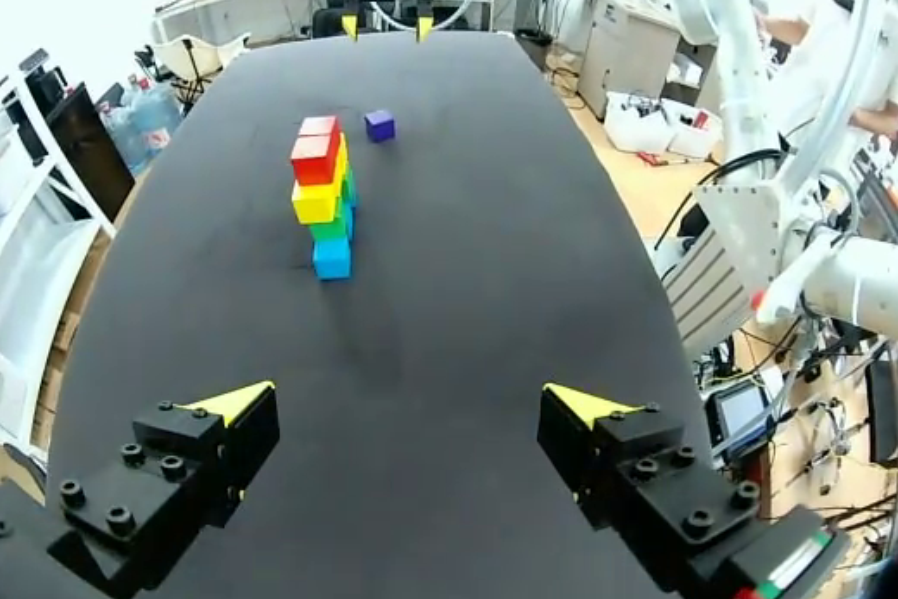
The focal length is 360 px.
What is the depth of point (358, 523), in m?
0.218
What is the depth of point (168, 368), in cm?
29.1
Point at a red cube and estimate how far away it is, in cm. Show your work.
Pixel: (315, 152)
Opposite edges: (290, 161), (335, 157)
Size in pixels = √((335 − 290)² + (161 − 157)²) = 45 px
True size ≈ 3.7 cm
Distance from the camera = focal length × true size ÷ size in pixels = 360 × 3.7 ÷ 45 = 29.6 cm
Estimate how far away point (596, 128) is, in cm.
185.8
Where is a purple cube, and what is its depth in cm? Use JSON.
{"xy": [380, 123], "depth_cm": 45.7}
